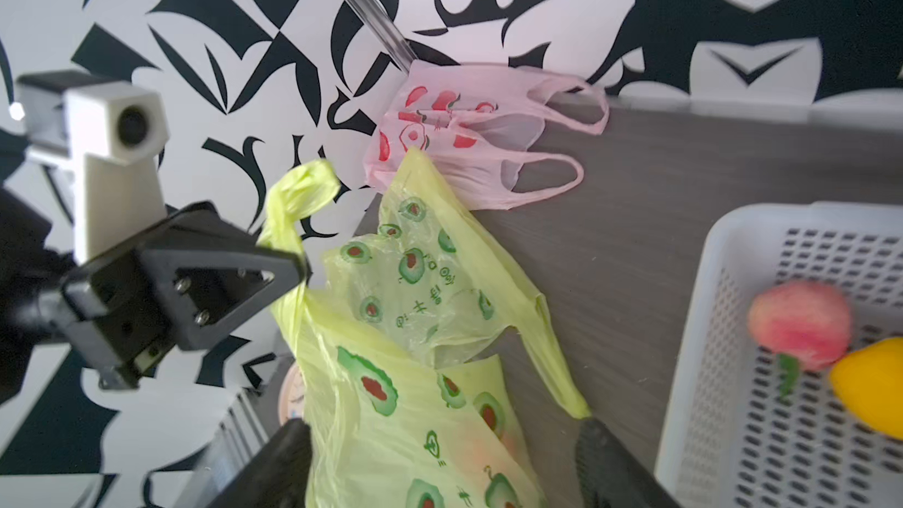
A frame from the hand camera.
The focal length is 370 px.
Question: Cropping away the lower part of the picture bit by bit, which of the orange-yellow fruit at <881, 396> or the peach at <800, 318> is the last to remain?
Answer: the peach

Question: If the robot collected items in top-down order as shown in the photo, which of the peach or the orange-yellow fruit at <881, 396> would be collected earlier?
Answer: the peach

